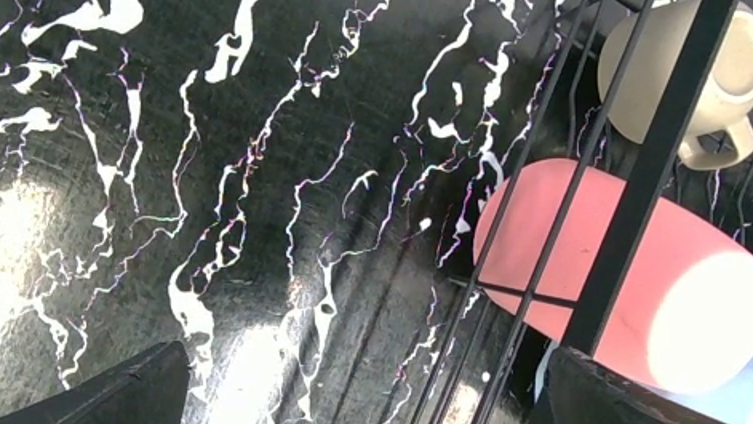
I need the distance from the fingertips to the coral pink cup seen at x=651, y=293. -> 11 centimetres
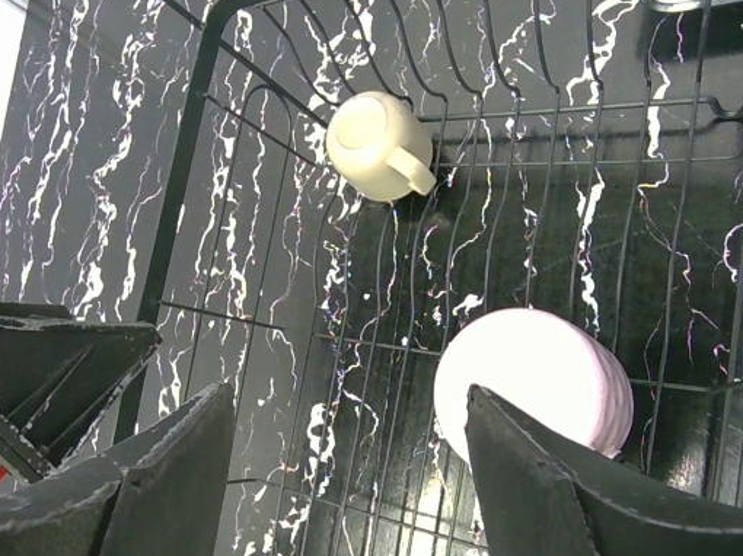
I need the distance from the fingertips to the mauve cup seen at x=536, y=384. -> 14 centimetres
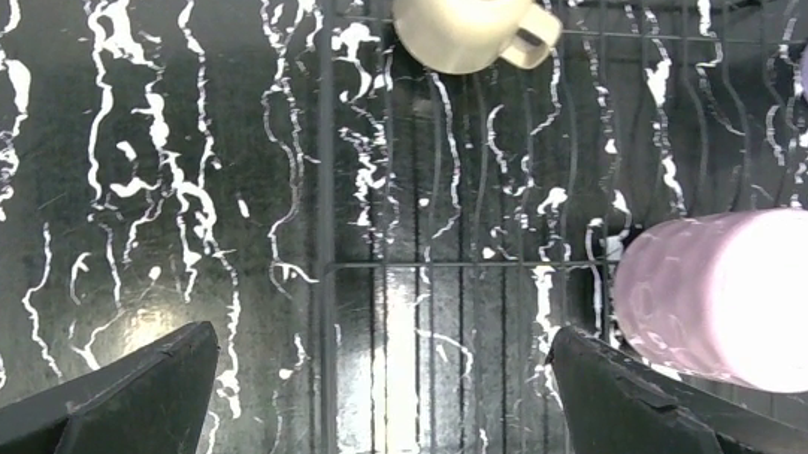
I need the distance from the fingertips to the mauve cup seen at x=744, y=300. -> 18 centimetres
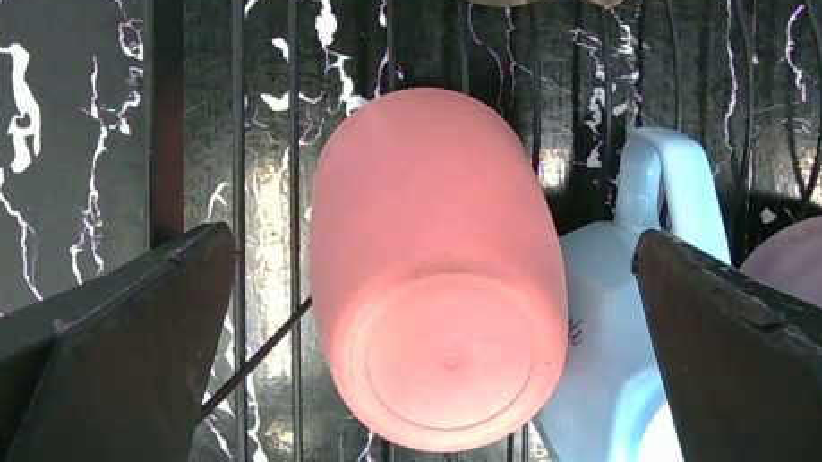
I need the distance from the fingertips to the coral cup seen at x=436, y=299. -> 1 centimetre
